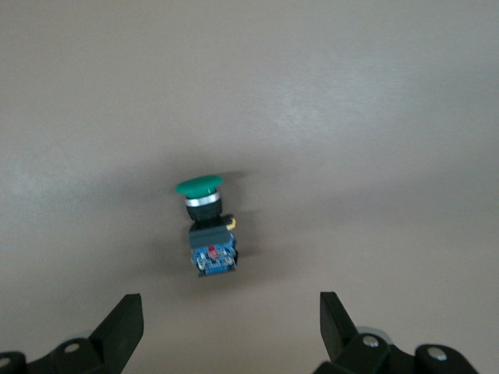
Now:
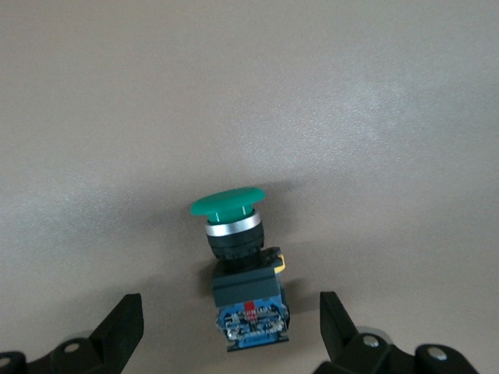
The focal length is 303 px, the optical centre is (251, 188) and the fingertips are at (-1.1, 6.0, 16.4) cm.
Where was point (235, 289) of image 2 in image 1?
[203, 238]
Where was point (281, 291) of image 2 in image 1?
[232, 240]
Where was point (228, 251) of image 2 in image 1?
[198, 215]
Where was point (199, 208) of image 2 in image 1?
[180, 189]
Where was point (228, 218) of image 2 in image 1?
[198, 195]
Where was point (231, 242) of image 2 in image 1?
[201, 210]
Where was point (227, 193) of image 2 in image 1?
[199, 179]
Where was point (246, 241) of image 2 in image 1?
[210, 210]
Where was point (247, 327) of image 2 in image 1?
[210, 262]
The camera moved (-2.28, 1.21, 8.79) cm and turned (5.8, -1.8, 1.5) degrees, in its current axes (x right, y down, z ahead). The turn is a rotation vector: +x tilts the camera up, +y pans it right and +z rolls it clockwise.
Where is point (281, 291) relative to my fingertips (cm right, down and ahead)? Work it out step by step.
Match in image 1: (232, 240)
Lens distortion: small
Without the rotation = (232, 240) rotated by (-5.8, 1.8, -1.5) degrees = (243, 273)
Shift in x = 243 - 281 = -38 px
Pixels from centre = 243 - 251 = -8 px
Depth = (focal length * move right - pixels from centre * move ahead) / shift = (303 * (-2.28) - (-8) * 8.79) / (-38) = (-690.84 - (-70.32)) / (-38) = -620.52 / (-38) = 16.3 cm
Right of the camera = (x - centre x) * depth / focal length = (281 - 251) * 16.3 / 303 = 1.6 cm
Down from the camera = (y - centre y) * depth / focal length = (291 - 188) * 16.3 / 303 = 5.5 cm
Offset = (right, down, depth) - fingertips = (1.6, 5.5, 16.3) - (-1.1, 6.0, 16.4) = (2.7, -0.5, -0.1) cm
Would closing now pinch that exact spot? maybe
